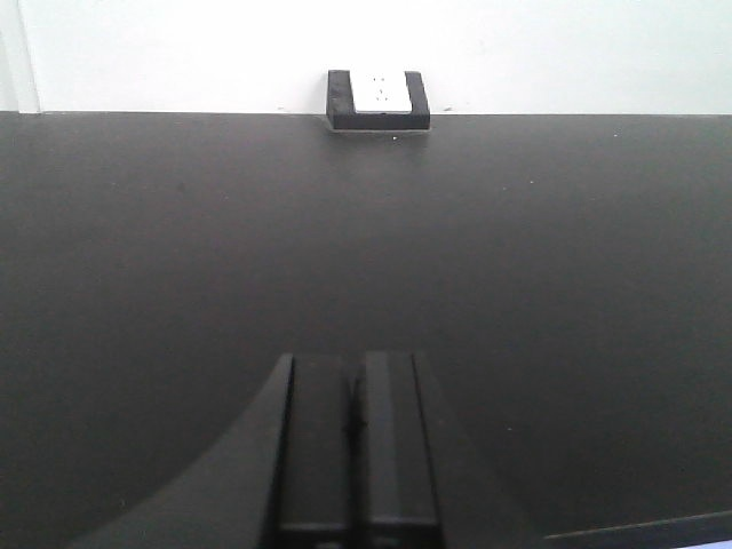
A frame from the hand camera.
How far into the scene is point <87, 421>, counting from the camera? In mm, please.
Answer: Roughly 314 mm
What's the distance to point <46, 395> from the camera position? In mm, please.
Answer: Roughly 329 mm
If I'm looking through this camera, how far away is point <209, 174>? In mm, please.
Answer: Roughly 647 mm
Has point <214, 162> got more than 300 mm of space between it and the camera?
Answer: Yes
Say how far point <85, 480> is from point <214, 162>. In mm, please.
Answer: Roughly 459 mm
Would you say point <675, 313> is behind point <109, 38>, depth-wise, from the camera's view?
Answer: No
